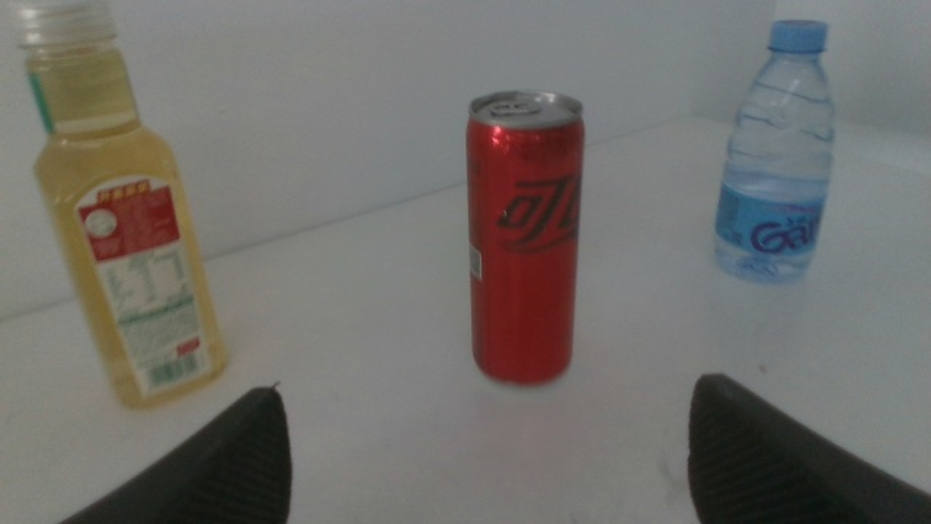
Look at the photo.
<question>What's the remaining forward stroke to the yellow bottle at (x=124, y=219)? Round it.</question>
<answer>19 cm</answer>
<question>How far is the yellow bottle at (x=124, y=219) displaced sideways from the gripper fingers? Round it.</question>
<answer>16 cm to the left</answer>
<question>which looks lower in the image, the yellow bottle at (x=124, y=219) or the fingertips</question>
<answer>the fingertips</answer>
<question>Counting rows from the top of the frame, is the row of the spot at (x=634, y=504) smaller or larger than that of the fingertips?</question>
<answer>larger</answer>
